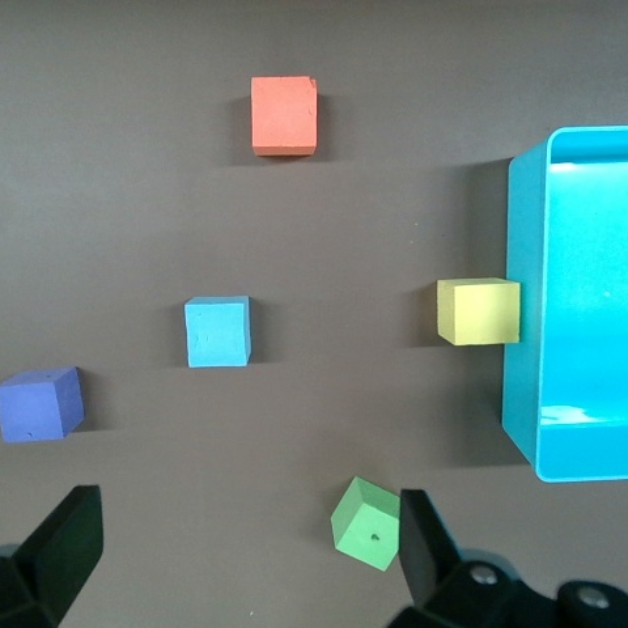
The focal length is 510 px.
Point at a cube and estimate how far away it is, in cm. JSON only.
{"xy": [478, 310], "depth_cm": 48.7}
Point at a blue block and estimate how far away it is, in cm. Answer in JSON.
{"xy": [39, 402], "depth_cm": 50.3}
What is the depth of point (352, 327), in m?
0.550
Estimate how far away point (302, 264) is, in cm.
53.9
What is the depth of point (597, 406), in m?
0.561
